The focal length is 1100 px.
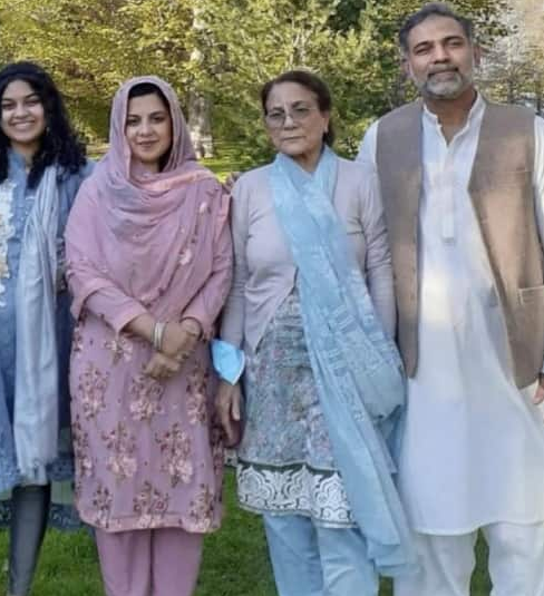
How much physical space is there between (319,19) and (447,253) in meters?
13.8

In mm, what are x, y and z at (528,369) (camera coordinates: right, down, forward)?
(712, 198, 3039)

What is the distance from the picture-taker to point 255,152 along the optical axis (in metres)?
15.8

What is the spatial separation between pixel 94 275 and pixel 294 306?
1.88ft

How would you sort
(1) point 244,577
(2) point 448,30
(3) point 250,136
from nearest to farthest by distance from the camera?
(2) point 448,30 → (1) point 244,577 → (3) point 250,136

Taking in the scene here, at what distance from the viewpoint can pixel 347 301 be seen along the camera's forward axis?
10.0 feet

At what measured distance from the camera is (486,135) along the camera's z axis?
120 inches

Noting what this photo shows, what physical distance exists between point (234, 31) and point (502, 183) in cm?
1596

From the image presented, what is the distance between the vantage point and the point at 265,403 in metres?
3.17

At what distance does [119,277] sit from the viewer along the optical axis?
10.2 ft

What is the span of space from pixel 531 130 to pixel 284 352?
922mm

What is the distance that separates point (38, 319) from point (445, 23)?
1.42 metres

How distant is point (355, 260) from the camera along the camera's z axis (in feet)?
10.2

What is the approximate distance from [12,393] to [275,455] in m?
0.81

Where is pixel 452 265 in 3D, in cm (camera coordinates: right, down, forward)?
(50, -9, 307)

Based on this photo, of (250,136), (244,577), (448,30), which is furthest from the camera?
(250,136)

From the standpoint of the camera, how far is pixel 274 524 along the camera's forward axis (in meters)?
3.23

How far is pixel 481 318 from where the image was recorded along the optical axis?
10.0 ft

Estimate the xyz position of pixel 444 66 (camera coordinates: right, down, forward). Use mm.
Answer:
(475, -640, 3041)

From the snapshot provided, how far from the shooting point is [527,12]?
94.0 ft

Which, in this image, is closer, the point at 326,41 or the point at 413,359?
the point at 413,359

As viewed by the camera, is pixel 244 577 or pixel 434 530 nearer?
pixel 434 530

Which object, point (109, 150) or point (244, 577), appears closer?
point (109, 150)
